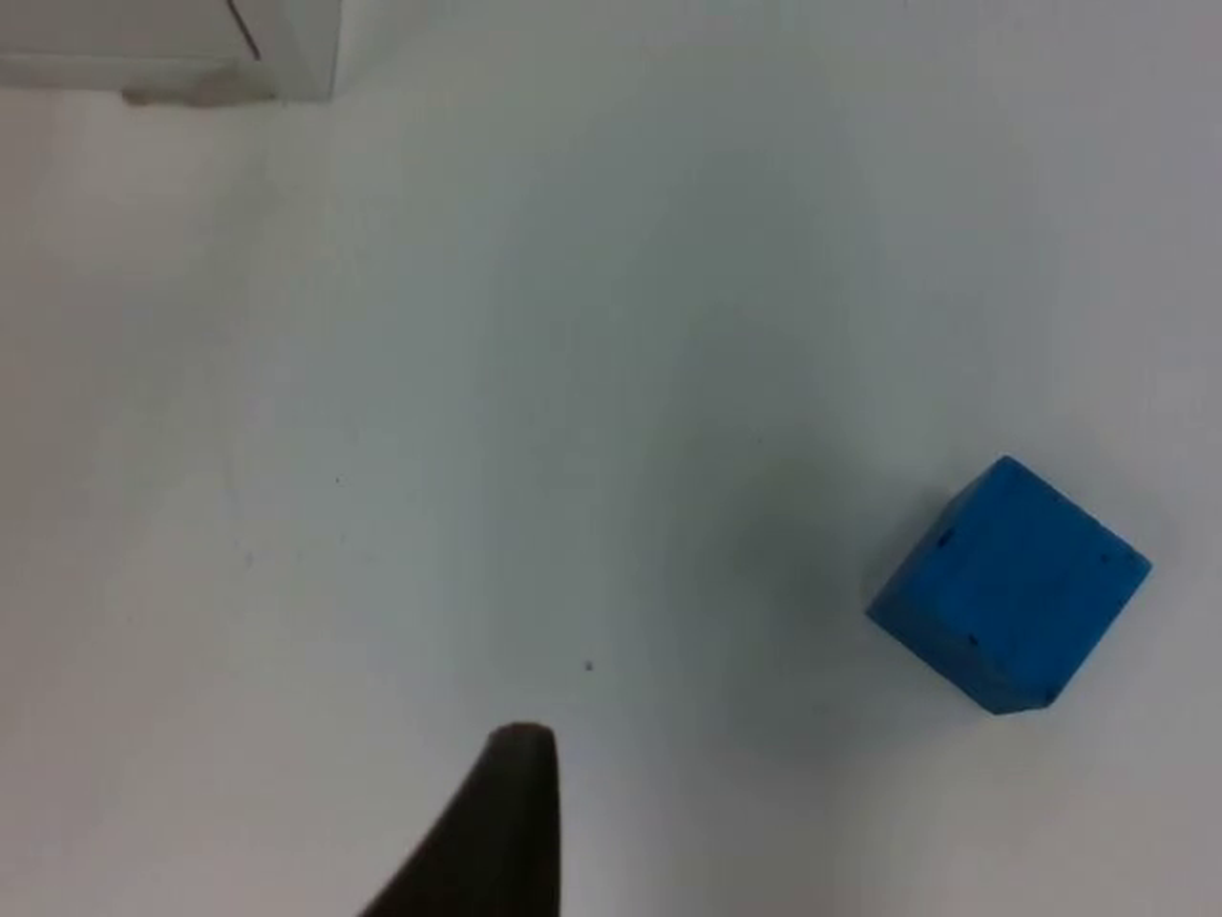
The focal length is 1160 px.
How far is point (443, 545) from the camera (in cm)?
36.6
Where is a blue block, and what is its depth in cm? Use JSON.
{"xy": [1011, 583], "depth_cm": 30.8}
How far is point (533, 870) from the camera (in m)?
0.09
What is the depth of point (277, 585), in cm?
36.4
